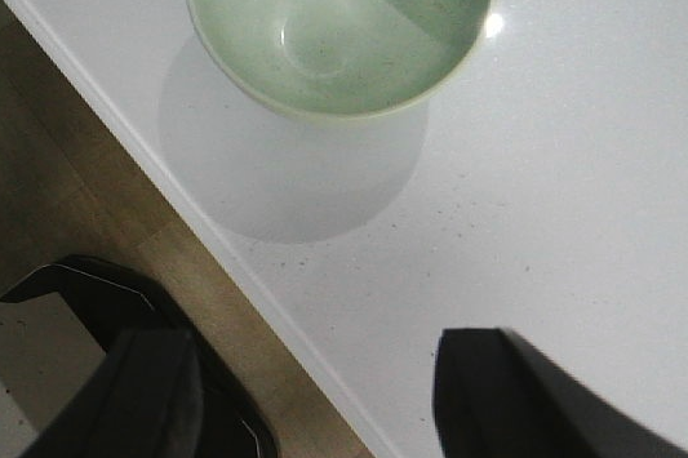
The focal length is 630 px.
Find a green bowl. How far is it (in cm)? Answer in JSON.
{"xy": [336, 14], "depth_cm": 33.2}
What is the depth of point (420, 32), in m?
0.31
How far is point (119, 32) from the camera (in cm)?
33.7
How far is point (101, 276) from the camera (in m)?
1.04
